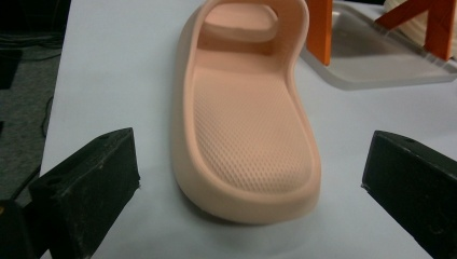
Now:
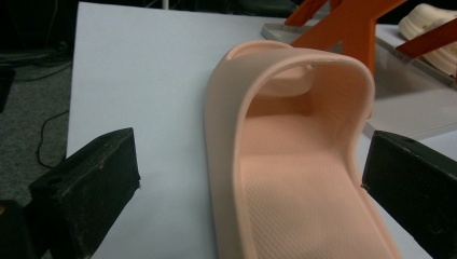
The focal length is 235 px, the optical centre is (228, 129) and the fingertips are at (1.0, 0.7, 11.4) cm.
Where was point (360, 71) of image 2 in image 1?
[297, 1]
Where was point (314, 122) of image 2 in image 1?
[271, 58]
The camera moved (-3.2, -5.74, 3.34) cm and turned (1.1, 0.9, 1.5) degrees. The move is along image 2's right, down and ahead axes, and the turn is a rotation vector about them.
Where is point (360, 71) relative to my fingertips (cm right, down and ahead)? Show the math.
Match in image 1: (297, 1)
Lens distortion: small
Corrected for the turn = (297, 1) rotated by (-1.1, -0.9, -1.5) degrees = (289, 6)
Disparity in x = 289 − 360 = -71 px
Pixels from centre = 289 − 228 = 61 px
Depth = (focal length × move right − pixels from centre × move ahead) / disparity = (235 × (-3.2) − 61 × 3.34) / (-71) = (-752 − 203.74) / (-71) = -955.74 / (-71) = 13.5 cm
Right of the camera = (x − centre x) × depth / focal length = (360 − 228) × 13.5 / 235 = 7.6 cm
Down from the camera = (y − centre y) × depth / focal length = (71 − 129) × 13.5 / 235 = -3.3 cm
Offset = (right, down, depth) − fingertips = (7.6, -3.3, 13.5) − (1.0, 0.7, 11.4) = (6.6, -4.0, 2.1) cm
Between the fingers? no
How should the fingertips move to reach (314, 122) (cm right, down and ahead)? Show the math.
Match in image 1: (271, 58)
Lens distortion: small
Corrected for the turn = (271, 58) rotated by (-1.1, -0.9, -1.5) degrees = (265, 62)
Disparity in y = 62 − 122 = -60 px
Pixels from centre = 62 − 129 = -67 px
Depth = (focal length × move down − pixels from centre × move ahead) / disparity = (235 × (-5.74) − (-67) × 3.34) / (-60) = (-1348.9 − (-223.78)) / (-60) = -1125.12 / (-60) = 18.8 cm
Right of the camera = (x − centre x) × depth / focal length = (314 − 228) × 18.8 / 235 = 6.9 cm
Down from the camera = (y − centre y) × depth / focal length = (122 − 129) × 18.8 / 235 = -0.6 cm
Offset = (right, down, depth) − fingertips = (6.9, -0.6, 18.8) − (1.0, 0.7, 11.4) = (5.9, -1.3, 7.4) cm
Between the fingers? no
